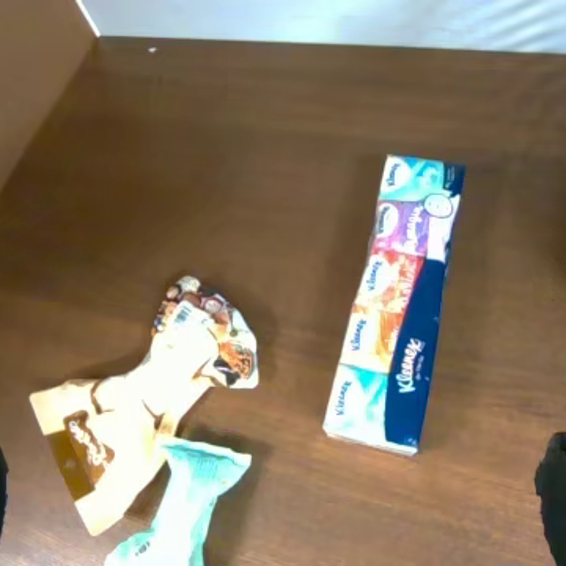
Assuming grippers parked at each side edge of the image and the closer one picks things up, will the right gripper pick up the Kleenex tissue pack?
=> yes
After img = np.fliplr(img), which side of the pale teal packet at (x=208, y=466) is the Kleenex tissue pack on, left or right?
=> left
